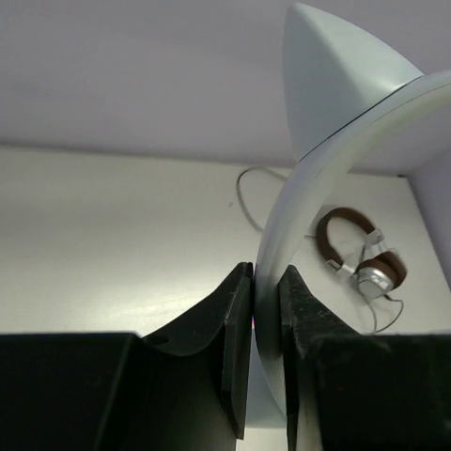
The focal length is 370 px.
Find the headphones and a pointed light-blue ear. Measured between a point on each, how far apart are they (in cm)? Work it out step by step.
Headphones: pixel (381, 272), depth ≈ 69.4 cm
Pointed light-blue ear: pixel (339, 70), depth ≈ 11.4 cm
Gap in the image plane ≈ 21.5 cm
Depth gap = 69.4 − 11.4 = 58.0 cm
Total distance = √(gap in the image plane² + depth gap²) = √(21.5² + 58.0²) = 61.9 cm
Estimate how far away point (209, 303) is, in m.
0.100
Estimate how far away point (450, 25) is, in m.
0.488
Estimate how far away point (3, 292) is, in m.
0.422
